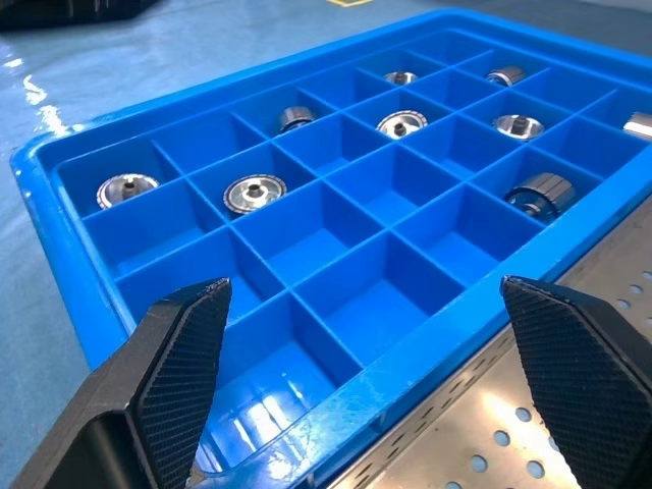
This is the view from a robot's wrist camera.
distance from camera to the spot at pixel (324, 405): 11.0 cm.
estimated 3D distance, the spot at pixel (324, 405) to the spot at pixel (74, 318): 9.3 cm.
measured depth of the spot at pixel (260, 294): 20.4 cm.
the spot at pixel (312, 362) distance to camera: 18.2 cm.
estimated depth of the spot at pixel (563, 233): 15.7 cm.
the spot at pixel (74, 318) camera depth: 13.8 cm.
